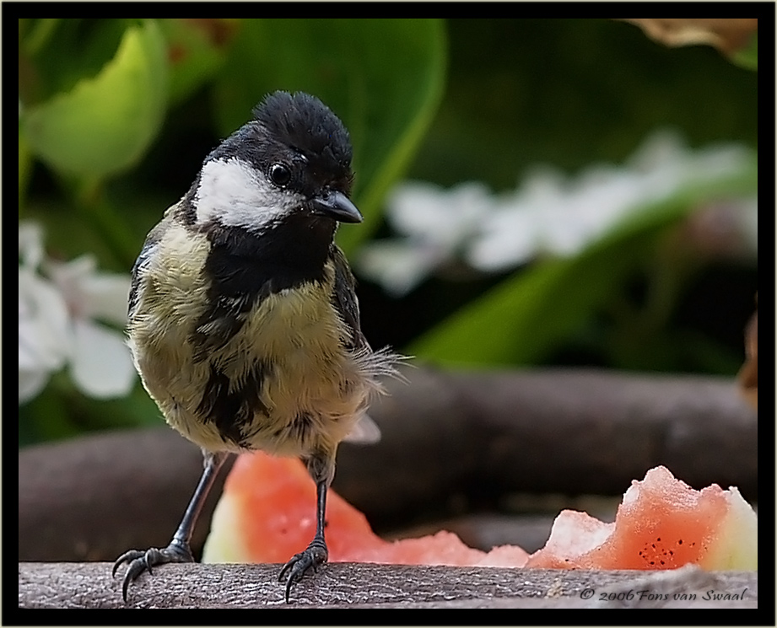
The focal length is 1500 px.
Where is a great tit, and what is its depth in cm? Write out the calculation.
Location: (256, 311)
Edge pixels: (277, 92), (286, 598)
Apparent size = √((286 - 277)² + (598 - 92)²) = 506 px
Actual size ≈ 11.6 cm
Distance = focal length · actual size / apparent size = 1500 · 11.6 / 506 = 34.4 cm
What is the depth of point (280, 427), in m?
0.356
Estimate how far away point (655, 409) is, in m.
0.474
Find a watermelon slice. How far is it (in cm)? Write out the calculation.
Location: (574, 540)
Edge pixels: (215, 519), (755, 536)
Apparent size = √((755 - 215)² + (536 - 519)²) = 540 px
Actual size ≈ 12.2 cm
Distance = focal length · actual size / apparent size = 1500 · 12.2 / 540 = 33.9 cm
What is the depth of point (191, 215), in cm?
35.2
